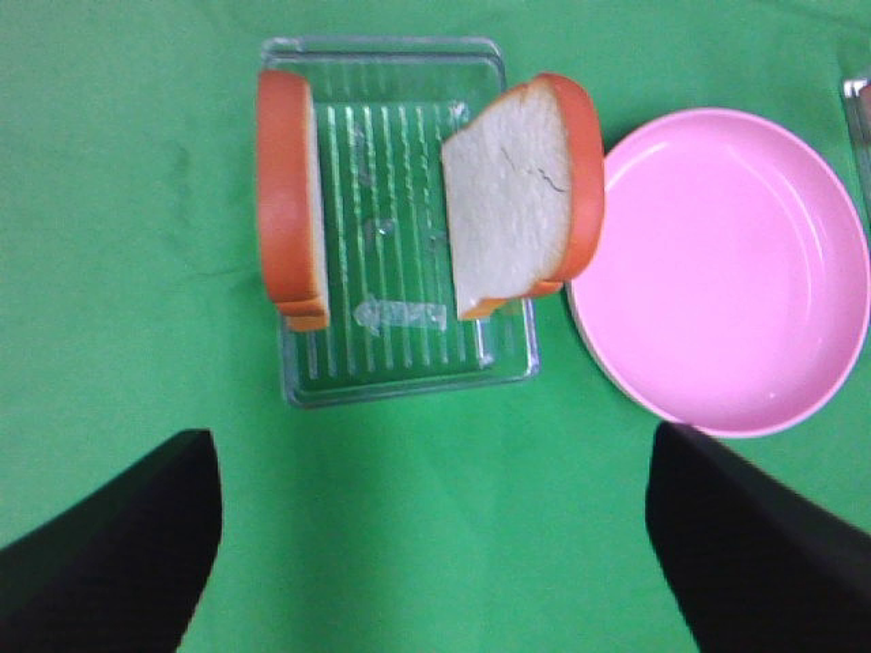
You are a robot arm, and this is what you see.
left-right and up-down from the tool axis to the bread slice at pixel x=524, y=166 ... Right 4.6 cm; up 1.8 cm
axial distance tip to the bread slice at pixel x=524, y=166 ... 21.5 cm
forward distance from the fingertips along the approach axis to the plate at pixel x=721, y=299 ... 30.7 cm
the plate at pixel x=721, y=299 horizontal side vs hand ... Right
